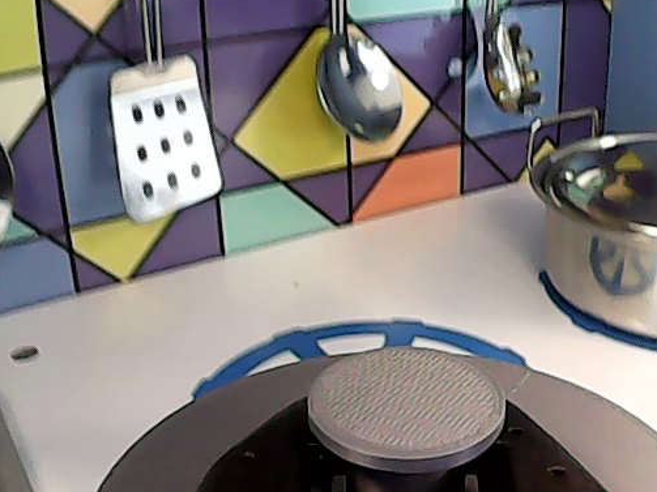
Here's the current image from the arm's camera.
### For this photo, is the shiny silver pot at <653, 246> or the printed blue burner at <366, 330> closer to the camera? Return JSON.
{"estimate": "shiny silver pot"}

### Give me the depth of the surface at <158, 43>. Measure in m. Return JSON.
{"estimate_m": 0.276}

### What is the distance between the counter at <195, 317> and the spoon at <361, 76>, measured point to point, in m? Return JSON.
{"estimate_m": 0.095}

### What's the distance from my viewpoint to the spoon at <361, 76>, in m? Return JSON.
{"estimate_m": 0.283}

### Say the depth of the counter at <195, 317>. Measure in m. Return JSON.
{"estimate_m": 0.269}

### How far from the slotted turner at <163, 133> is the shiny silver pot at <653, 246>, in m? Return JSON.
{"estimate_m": 0.153}

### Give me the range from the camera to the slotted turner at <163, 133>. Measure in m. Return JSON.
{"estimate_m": 0.274}

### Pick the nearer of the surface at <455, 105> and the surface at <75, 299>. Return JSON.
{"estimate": "surface at <75, 299>"}

